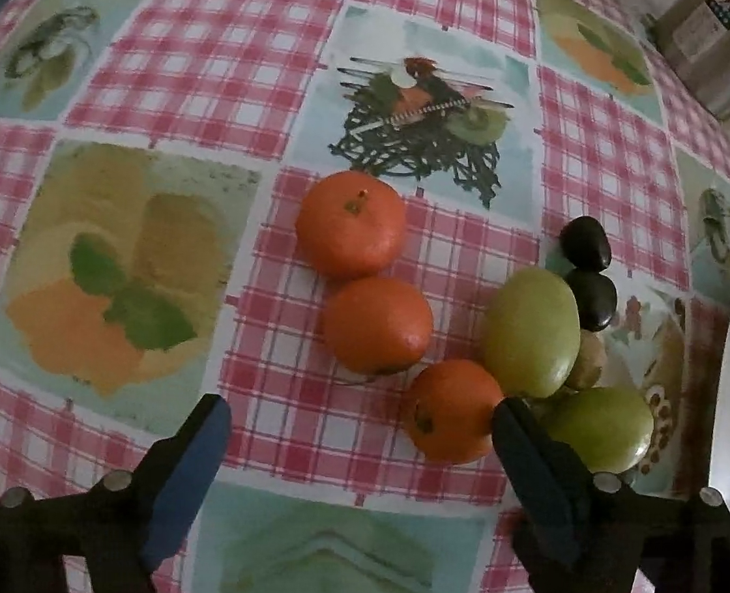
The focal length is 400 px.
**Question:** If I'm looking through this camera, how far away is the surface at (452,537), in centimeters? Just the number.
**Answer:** 14.3

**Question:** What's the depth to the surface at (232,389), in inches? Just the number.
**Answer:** 5.6

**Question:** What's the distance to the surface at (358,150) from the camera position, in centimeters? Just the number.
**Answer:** 17.2

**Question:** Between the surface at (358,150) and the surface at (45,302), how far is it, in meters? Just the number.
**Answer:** 0.157

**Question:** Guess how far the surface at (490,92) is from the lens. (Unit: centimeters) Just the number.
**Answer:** 19.3

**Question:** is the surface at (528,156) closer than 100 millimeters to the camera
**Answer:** No.

